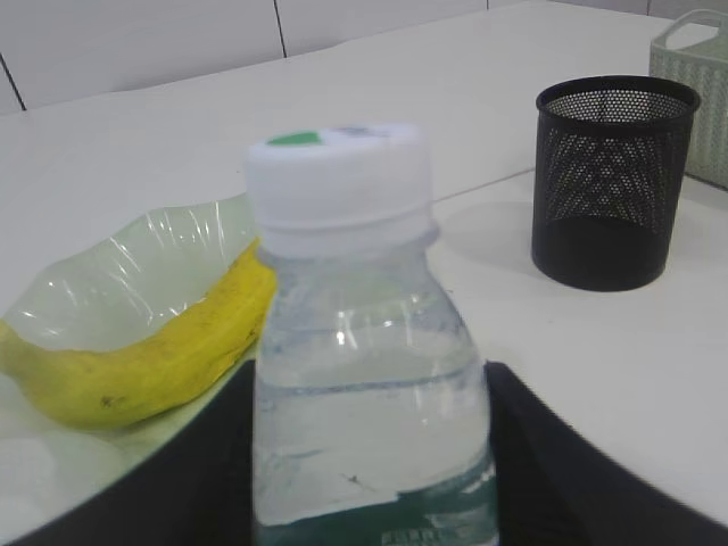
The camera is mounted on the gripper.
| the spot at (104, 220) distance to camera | 0.497 metres |
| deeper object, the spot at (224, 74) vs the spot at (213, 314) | the spot at (224, 74) |
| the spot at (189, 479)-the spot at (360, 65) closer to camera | the spot at (189, 479) |
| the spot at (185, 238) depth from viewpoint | 0.358 metres |
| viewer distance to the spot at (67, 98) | 0.845 metres |
